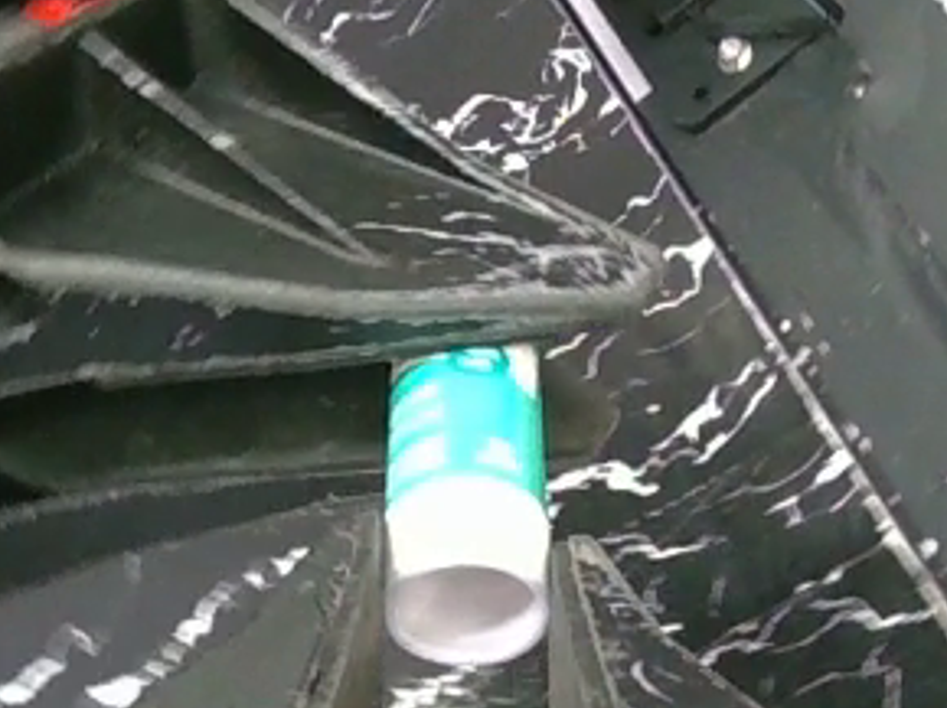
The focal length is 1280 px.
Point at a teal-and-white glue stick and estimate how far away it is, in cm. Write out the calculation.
Location: (465, 409)
Endpoints: (468, 350), (468, 663)
Size in pixels = 663 − 350 = 313 px
Physical size ≈ 3.8 cm
Depth = focal length × physical size ÷ size in pixels = 1280 × 3.8 ÷ 313 = 15.5 cm
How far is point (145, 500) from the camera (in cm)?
16.2
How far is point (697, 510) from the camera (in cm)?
48.7
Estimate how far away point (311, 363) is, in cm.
15.4
